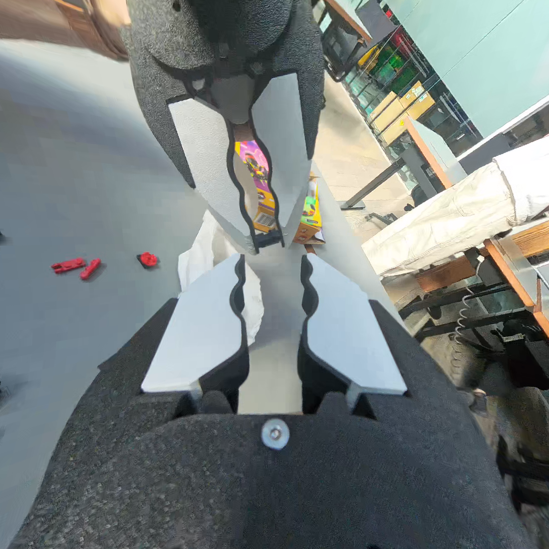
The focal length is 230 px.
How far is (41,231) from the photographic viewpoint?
211 millimetres

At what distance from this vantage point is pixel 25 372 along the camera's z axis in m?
0.172

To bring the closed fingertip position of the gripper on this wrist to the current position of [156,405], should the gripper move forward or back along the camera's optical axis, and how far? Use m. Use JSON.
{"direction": "back", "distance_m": 0.086}

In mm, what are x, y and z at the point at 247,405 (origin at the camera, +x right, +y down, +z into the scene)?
(-29, 141, 247)

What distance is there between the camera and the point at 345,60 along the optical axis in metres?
2.367

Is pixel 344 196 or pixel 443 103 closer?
pixel 344 196

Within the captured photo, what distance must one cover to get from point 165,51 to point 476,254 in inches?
64.83

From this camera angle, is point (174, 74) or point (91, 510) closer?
point (91, 510)

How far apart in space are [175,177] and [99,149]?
8.6 centimetres

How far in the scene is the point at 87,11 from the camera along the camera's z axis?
0.151 metres

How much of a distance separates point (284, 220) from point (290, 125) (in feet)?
0.165

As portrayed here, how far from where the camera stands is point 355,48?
2150 mm

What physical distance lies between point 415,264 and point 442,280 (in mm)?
1169

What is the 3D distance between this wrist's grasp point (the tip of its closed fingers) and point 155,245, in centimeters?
18.3

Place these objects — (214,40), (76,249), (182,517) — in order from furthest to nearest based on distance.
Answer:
(76,249) → (214,40) → (182,517)

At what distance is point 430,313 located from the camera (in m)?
2.136

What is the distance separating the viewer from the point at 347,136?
290.2 centimetres

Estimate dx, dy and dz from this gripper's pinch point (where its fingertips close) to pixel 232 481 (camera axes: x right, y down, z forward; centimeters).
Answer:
(-0.7, 4.8, -10.0)

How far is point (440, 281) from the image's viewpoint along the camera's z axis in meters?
2.107

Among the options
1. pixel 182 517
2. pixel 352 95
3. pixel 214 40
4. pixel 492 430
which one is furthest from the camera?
pixel 352 95

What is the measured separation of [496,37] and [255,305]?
414.5cm

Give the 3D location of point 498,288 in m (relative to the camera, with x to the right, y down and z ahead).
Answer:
(1.747, 0.108, 1.794)

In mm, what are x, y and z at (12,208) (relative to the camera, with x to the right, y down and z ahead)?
(-234, -59, 206)

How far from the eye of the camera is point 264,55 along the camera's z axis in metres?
0.112

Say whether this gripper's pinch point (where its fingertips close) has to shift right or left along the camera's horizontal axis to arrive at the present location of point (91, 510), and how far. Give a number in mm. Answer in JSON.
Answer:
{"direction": "left", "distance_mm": 31}

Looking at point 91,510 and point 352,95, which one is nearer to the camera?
point 91,510

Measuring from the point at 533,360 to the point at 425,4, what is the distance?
4048 millimetres
